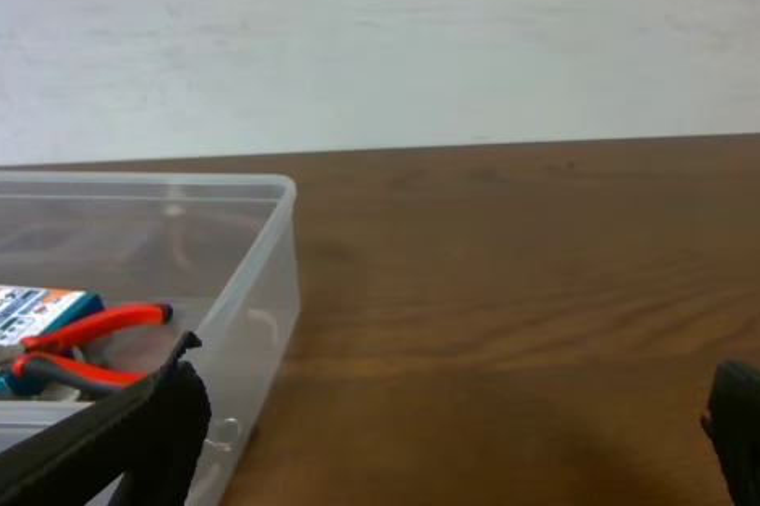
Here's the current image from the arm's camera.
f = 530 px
How far away along the pointing direction is the pliers from the gripper fingertips? Give it in millimeters. Format: JSON
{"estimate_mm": 158}
Moving forward 500 mm along where it's aimed, does the hand stay short of the container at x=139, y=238? Format: JSON
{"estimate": false}
I'm aiming for the container: left or right from here? Format: JSON
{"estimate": "left"}
Relative to my gripper, is the pliers on the left or the right? Format: JSON
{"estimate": "left"}
